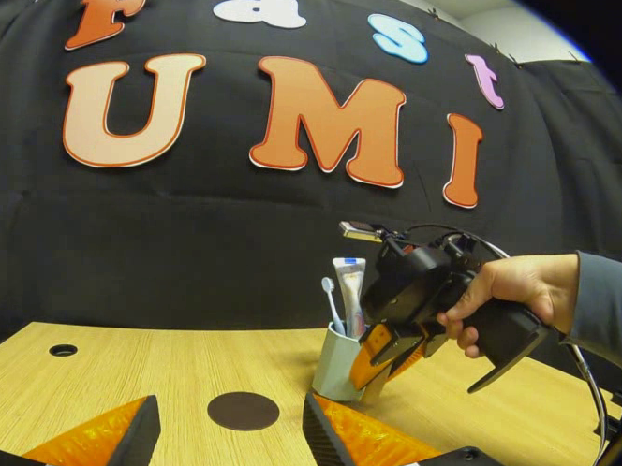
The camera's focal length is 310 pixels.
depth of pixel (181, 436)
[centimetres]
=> It's about 26.3 centimetres away.
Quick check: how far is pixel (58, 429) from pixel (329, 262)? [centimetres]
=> Looks like 63.9 centimetres.
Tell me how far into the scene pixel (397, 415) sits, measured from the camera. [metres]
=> It's about 0.373 metres away.
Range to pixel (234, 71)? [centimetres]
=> 56.9 centimetres from the camera.
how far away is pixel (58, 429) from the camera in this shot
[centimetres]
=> Somewhere near 18.8 centimetres.
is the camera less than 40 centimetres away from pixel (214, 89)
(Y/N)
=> N.
